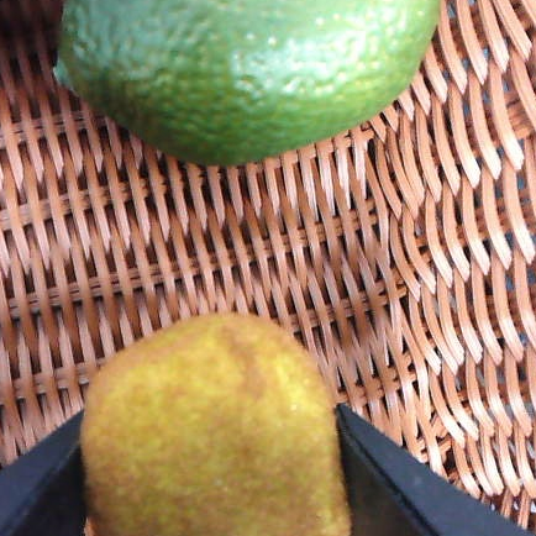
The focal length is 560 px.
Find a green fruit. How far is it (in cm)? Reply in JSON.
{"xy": [220, 77], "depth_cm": 10.9}
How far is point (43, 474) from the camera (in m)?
0.093
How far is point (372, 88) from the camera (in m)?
0.117
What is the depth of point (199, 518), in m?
0.096
